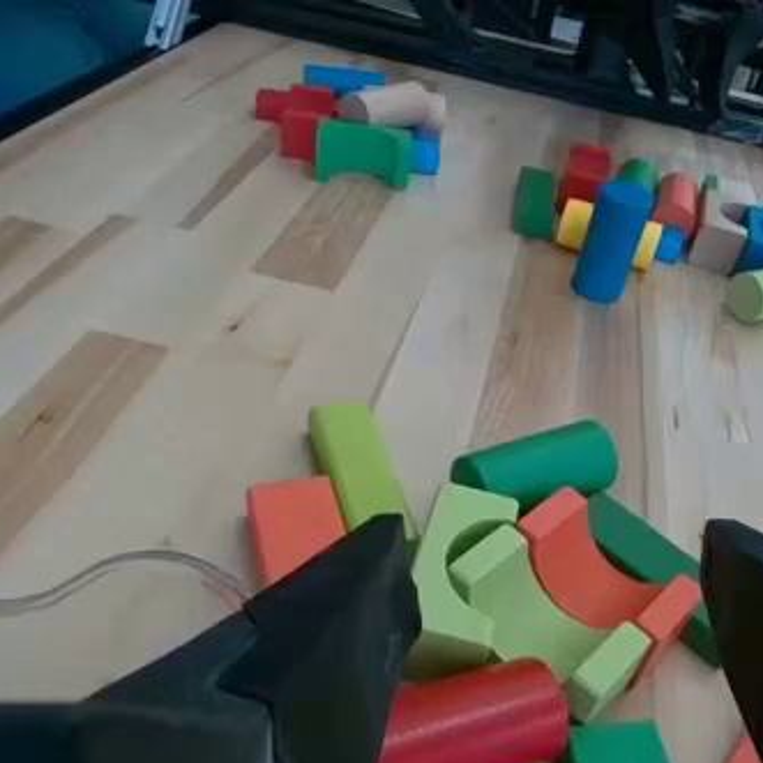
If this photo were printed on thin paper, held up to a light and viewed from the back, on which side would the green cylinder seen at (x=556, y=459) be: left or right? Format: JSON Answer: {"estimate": "left"}
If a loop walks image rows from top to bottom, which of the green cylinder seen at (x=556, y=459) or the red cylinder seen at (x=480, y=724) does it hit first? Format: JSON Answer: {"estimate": "the green cylinder"}
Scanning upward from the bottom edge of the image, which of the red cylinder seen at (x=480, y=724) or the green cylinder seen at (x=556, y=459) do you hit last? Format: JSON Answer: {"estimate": "the green cylinder"}
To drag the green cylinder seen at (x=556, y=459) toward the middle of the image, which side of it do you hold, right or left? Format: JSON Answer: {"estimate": "left"}
